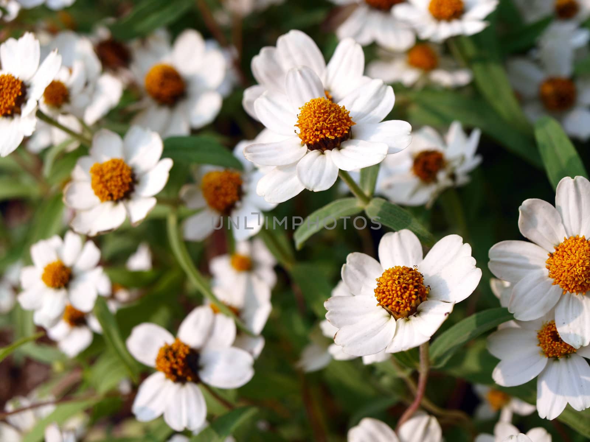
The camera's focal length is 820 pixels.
Q: How wide is the white daisy flower at pixel 323,134, for grasping purposes, in inches? Tell me briefly.
A: Close to 1.3 in.
Q: I'm about to grab the orange pollen floret at pixel 323,124. How wide is it, in inches? Tell me briefly.
A: Roughly 0.5 in.
Q: What's the actual width across the green stem at pixel 194,272, in inches? Tell me briefly.
A: Around 0.1 in across.
